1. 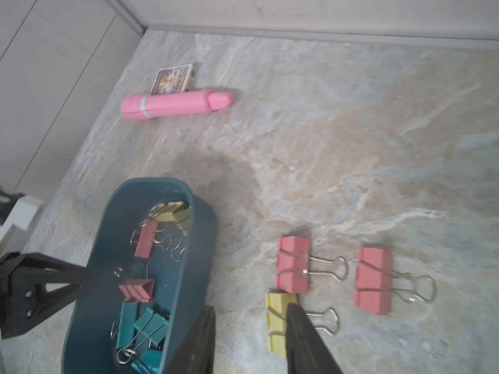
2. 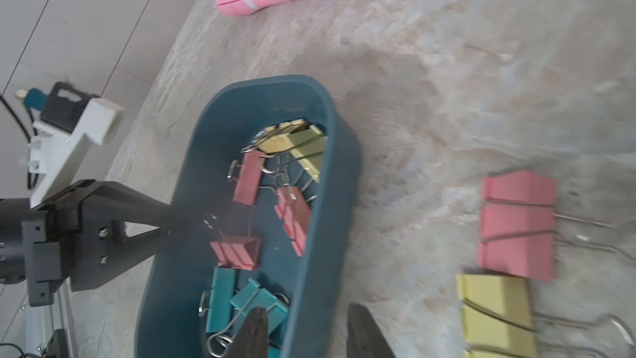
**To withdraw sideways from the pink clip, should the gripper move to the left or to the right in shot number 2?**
Left

